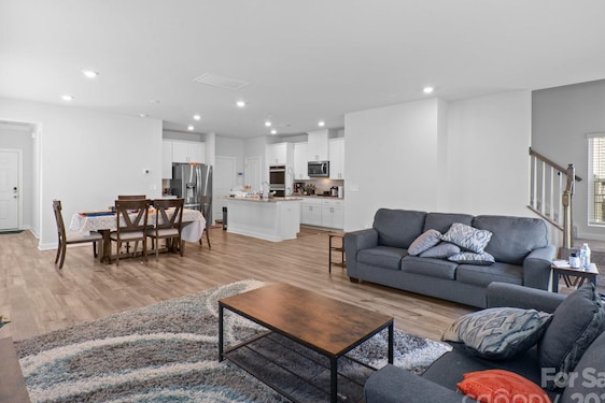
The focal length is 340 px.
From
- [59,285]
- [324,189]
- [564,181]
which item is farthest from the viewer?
[324,189]

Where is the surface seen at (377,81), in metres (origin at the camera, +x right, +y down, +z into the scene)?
(1.05, -1.70, 4.77)

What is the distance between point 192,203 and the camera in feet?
29.6

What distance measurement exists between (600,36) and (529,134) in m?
2.03

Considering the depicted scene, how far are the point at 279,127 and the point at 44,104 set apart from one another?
4761 mm

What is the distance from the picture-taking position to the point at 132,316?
3113 millimetres

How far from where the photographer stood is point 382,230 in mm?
4398

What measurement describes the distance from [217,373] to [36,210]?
766cm

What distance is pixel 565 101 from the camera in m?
6.24

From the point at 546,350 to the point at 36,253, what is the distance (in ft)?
23.8

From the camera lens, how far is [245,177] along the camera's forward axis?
35.9 feet

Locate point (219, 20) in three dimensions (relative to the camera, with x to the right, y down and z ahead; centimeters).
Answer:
(-75, -162, 306)

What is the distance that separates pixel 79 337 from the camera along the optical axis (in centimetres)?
269

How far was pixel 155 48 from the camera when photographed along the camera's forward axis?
3668 mm

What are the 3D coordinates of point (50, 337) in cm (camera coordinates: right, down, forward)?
(-198, 107, 270)

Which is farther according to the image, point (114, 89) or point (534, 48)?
point (114, 89)

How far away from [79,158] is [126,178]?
924 millimetres

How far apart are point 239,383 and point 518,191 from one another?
5.11 metres

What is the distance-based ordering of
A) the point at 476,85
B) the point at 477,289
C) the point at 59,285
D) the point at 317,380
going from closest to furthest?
the point at 317,380 < the point at 477,289 < the point at 59,285 < the point at 476,85

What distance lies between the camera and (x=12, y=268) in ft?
16.1

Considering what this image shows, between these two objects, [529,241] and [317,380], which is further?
[529,241]

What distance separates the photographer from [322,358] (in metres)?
2.39
